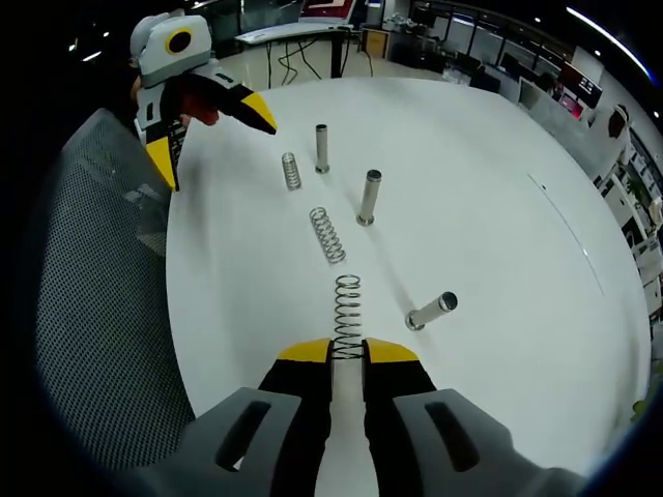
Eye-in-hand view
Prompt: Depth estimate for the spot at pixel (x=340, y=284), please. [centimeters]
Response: Estimated at 17.6 centimeters.

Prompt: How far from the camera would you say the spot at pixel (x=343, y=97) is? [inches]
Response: It's about 14.6 inches away.

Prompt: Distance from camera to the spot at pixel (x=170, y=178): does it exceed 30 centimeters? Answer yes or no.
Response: No.

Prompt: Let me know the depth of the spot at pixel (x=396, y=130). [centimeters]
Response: Close to 30.5 centimeters.

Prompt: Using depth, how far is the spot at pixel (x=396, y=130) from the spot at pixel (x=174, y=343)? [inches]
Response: Roughly 15.4 inches in a straight line.

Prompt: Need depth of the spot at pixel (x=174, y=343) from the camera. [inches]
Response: Close to 5.5 inches.

